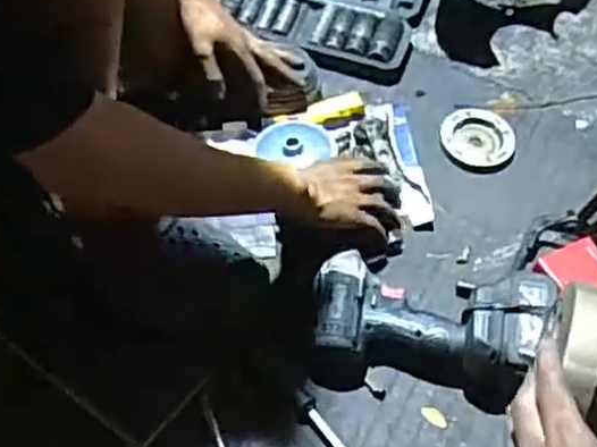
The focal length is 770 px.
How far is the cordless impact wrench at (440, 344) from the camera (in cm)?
79.1
